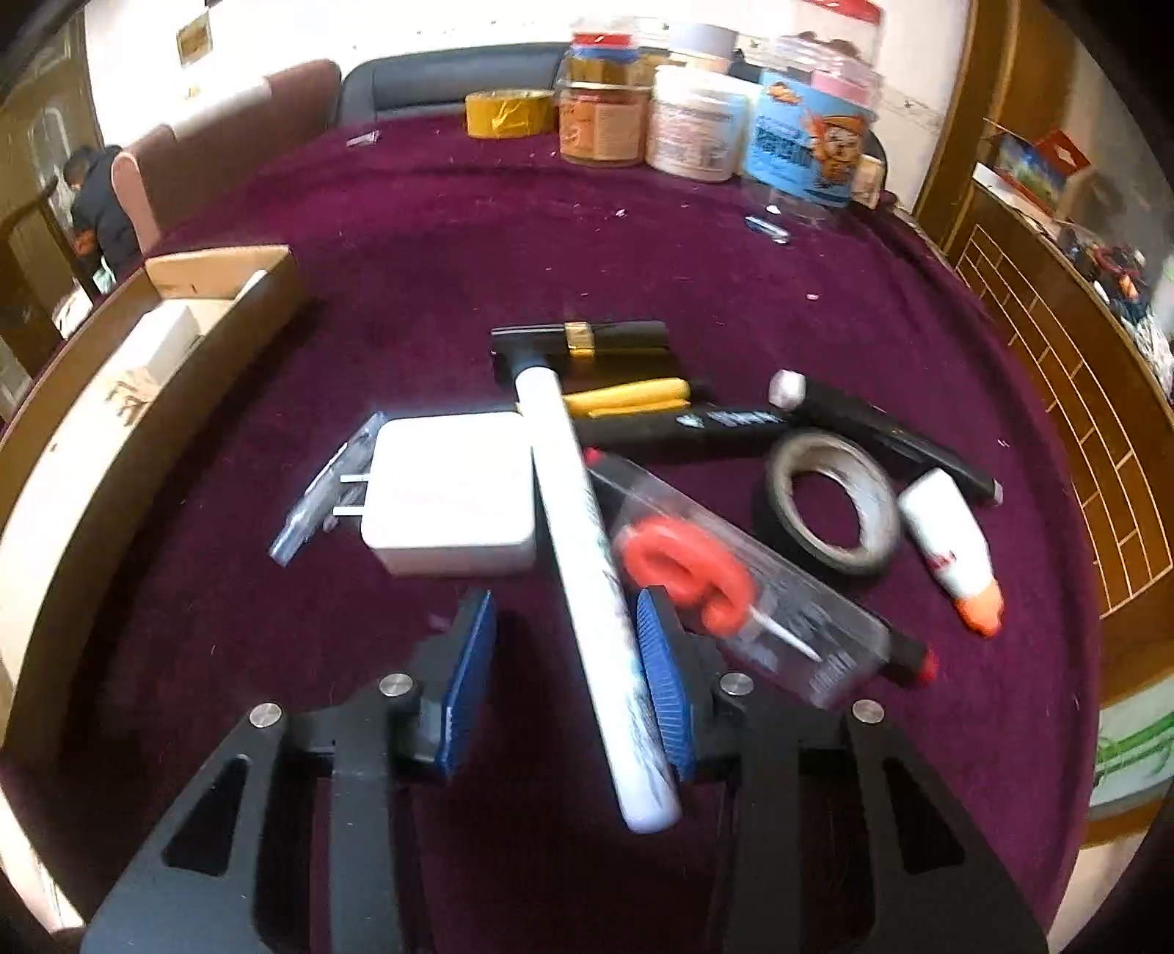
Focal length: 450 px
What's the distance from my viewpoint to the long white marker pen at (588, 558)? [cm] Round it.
12 centimetres
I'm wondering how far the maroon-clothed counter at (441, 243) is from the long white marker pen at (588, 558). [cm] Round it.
23 centimetres
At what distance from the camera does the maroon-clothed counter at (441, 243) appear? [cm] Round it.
25 centimetres
